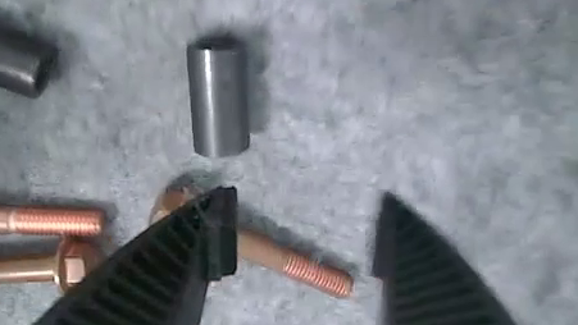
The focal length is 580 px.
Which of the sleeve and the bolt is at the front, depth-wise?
the sleeve
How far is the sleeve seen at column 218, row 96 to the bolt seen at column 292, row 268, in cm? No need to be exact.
approximately 7 cm
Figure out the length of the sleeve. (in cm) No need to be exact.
approximately 4 cm
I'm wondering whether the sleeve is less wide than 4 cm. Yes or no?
yes
